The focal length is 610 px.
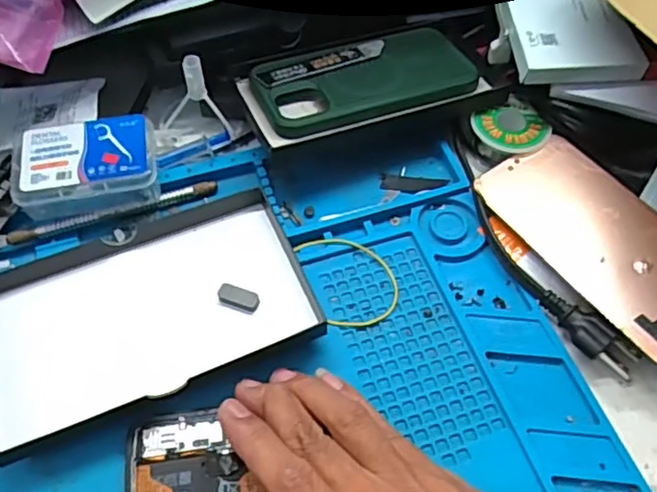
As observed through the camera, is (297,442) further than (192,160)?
No

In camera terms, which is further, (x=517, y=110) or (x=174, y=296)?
(x=517, y=110)

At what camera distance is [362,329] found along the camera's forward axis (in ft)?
1.15

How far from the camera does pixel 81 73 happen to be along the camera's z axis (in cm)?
43.5

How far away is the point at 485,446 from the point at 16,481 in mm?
238

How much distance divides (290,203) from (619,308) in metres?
0.21

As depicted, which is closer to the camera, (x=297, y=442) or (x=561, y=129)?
(x=297, y=442)

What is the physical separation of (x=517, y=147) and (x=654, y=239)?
102 millimetres

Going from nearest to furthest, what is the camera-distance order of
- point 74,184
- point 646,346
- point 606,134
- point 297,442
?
point 297,442, point 646,346, point 74,184, point 606,134

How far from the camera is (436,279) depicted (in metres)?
0.37

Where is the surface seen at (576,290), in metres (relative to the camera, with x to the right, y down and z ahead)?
(0.143, 0.026, 0.350)

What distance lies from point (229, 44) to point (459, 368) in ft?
0.87

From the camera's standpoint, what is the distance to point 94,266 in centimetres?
36.1

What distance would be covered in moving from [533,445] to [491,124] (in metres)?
0.21

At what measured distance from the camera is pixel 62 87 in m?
0.42

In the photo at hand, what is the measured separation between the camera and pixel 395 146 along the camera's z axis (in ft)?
1.41

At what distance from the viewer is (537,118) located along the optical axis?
41.4cm

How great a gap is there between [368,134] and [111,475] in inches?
10.71

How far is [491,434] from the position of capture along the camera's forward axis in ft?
1.05

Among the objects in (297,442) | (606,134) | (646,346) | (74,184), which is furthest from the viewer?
(606,134)

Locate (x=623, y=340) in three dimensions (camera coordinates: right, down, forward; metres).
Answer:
(0.160, 0.051, 0.328)

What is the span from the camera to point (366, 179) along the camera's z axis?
41.5 cm

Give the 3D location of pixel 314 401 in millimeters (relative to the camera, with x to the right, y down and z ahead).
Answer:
(-7, 76, 300)
